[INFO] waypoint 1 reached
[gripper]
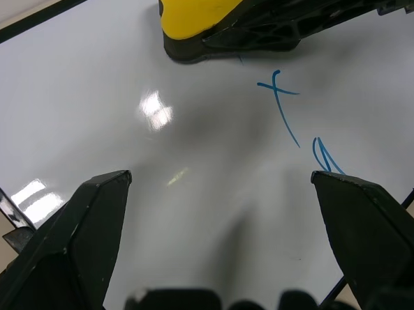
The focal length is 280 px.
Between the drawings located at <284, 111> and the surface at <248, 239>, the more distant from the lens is the drawings located at <284, 111>.
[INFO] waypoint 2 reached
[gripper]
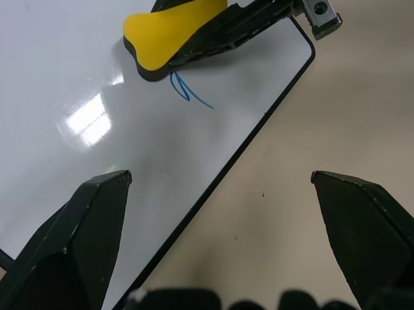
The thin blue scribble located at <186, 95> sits 17.9 centimeters from the camera.
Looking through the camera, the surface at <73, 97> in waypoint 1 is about 12.8 centimeters away.
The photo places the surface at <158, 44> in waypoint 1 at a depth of 14.6 centimeters.
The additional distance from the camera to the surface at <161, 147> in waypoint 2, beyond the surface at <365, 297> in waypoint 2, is 9.3 centimeters.
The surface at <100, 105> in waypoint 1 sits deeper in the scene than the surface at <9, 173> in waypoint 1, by 2.0 centimeters.
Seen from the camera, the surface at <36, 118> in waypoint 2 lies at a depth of 13.5 centimeters.
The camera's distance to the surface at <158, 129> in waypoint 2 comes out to 16.7 centimeters.
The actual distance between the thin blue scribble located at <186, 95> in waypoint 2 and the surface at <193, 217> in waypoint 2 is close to 7.8 centimeters.
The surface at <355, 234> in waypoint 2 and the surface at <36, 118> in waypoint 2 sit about 14.5 centimeters from each other.
